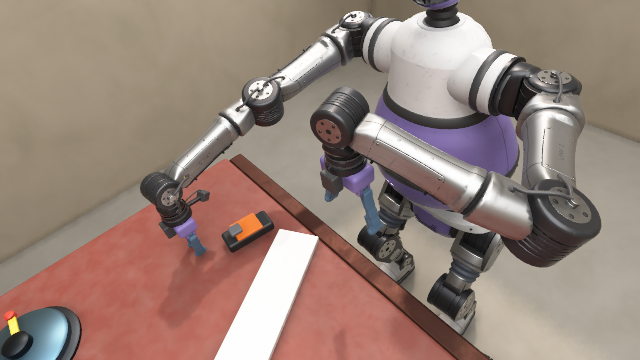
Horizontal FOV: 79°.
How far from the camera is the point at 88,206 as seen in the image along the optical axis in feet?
7.915

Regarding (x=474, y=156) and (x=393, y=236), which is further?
(x=393, y=236)

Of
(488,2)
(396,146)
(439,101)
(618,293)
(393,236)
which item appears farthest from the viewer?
(488,2)

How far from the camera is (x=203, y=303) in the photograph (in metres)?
0.901

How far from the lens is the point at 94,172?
2.336 metres

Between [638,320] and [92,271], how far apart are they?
1953 mm

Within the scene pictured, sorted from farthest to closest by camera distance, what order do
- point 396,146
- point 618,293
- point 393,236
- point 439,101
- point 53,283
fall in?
point 618,293
point 393,236
point 53,283
point 439,101
point 396,146

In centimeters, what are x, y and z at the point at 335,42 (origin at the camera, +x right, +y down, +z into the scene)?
(4.0, -35.4, 99.9)

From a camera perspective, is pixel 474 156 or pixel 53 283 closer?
pixel 474 156

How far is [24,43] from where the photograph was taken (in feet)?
5.996

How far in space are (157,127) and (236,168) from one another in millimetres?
1487

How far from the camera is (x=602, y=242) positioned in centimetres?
179.2

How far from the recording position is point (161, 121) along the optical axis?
2.459 meters

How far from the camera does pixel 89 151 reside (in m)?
2.258

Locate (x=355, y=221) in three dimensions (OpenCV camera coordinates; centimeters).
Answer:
(19.1, 22.3, 208.2)

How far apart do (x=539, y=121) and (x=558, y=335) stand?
50.27 inches

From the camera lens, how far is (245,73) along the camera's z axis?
8.840 ft

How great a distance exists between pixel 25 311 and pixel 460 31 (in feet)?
3.957

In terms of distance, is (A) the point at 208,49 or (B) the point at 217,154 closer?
(B) the point at 217,154

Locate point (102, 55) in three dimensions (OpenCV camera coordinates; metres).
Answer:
(-1.158, -0.663, 2.065)

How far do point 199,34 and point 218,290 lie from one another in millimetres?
1898

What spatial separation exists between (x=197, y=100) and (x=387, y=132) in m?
2.260

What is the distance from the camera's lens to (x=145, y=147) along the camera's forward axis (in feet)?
8.112
